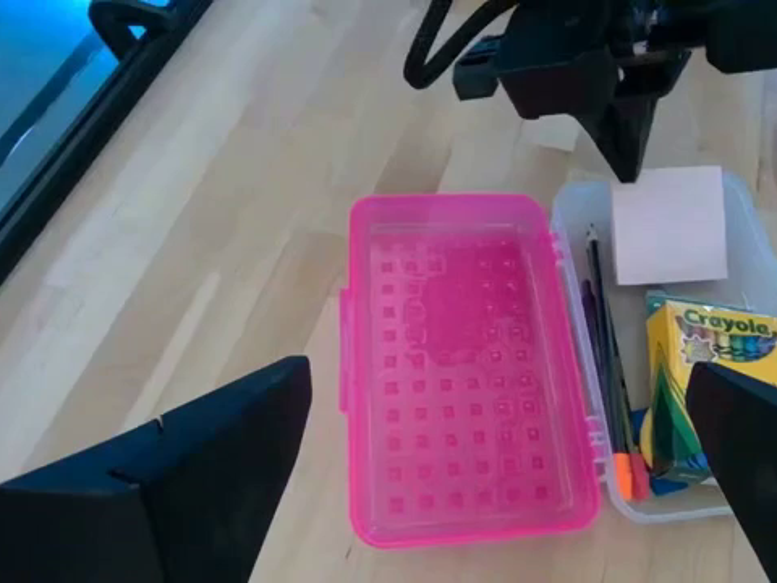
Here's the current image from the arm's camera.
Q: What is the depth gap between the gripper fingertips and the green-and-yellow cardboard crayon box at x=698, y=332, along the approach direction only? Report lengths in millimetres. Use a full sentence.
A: Moving straight along its axis, the tool tip reaches the level of the green-and-yellow cardboard crayon box at x=698, y=332 after 179 mm.
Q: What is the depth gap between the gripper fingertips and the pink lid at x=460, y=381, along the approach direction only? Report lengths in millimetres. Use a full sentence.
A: Moving straight along its axis, the tool tip reaches the level of the pink lid at x=460, y=381 after 199 mm.
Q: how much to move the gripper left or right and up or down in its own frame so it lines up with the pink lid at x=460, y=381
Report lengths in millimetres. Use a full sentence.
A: To center the pink lid at x=460, y=381 on the tool axis, the gripper moves 6 mm to the left and 109 mm down.
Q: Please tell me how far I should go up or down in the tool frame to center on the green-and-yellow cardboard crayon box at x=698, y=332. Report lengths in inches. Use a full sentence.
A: In the tool frame, the vertical correction needed to align with the green-and-yellow cardboard crayon box at x=698, y=332 is 2.6 in down.
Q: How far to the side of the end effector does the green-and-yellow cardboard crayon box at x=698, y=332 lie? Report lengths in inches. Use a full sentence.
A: To be in line with the green-and-yellow cardboard crayon box at x=698, y=332, the fingertips should slide 5.1 in to the right.
